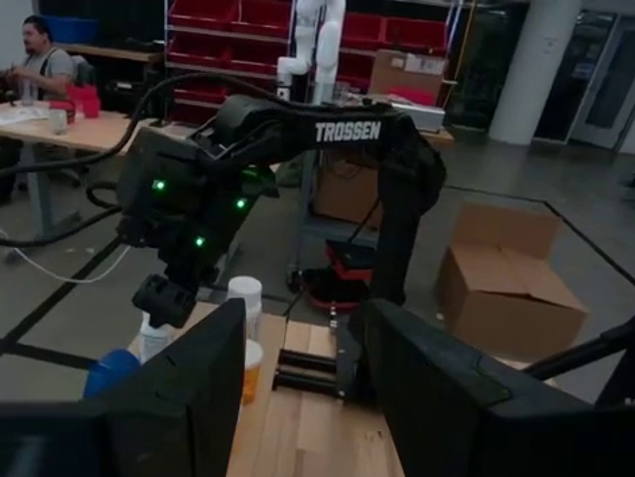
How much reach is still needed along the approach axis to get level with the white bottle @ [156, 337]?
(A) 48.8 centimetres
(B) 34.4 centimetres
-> (B) 34.4 centimetres
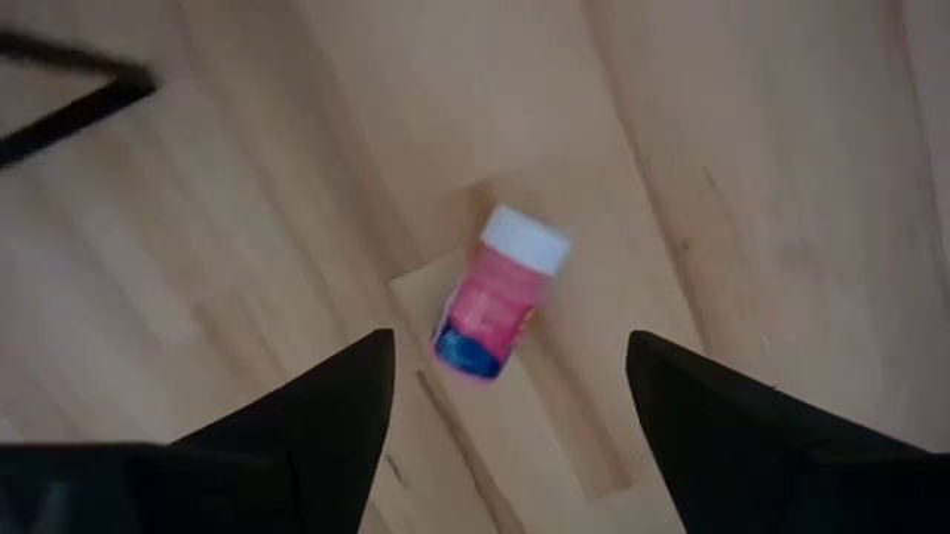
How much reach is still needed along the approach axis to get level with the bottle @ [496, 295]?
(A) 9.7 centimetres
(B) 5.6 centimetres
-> (A) 9.7 centimetres
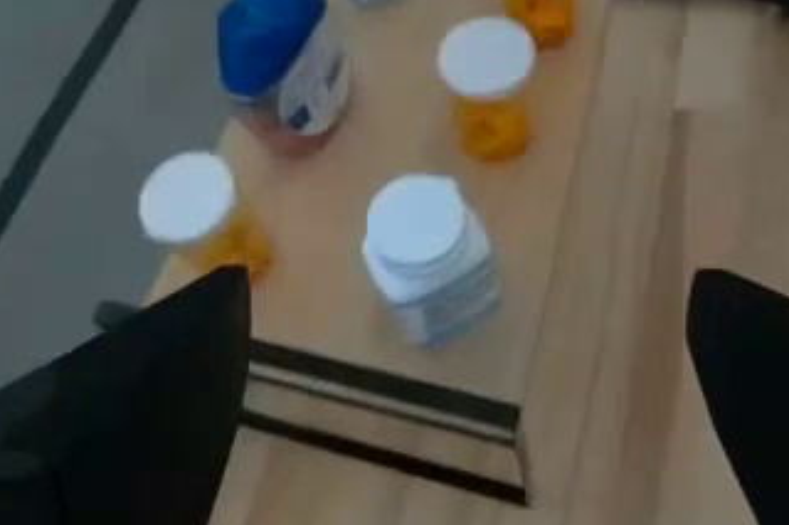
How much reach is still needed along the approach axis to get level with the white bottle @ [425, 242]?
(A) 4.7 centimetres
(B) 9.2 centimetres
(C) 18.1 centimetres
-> (C) 18.1 centimetres
